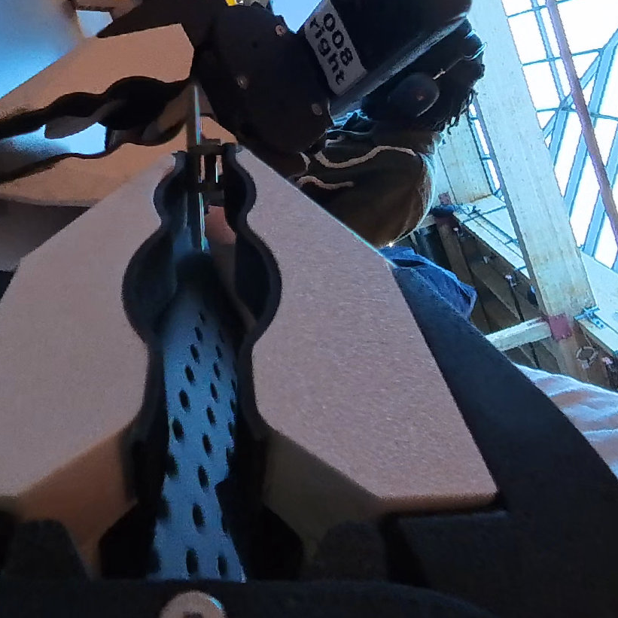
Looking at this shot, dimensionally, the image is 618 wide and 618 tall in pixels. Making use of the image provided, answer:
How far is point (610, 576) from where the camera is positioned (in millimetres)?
68

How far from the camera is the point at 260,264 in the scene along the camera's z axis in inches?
3.89

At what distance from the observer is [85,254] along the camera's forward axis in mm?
94

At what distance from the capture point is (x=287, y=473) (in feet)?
0.244

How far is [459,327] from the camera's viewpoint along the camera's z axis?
0.091 metres

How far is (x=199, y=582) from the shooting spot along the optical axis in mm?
57

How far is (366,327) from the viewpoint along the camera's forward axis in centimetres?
8.9

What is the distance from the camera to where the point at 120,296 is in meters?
0.087
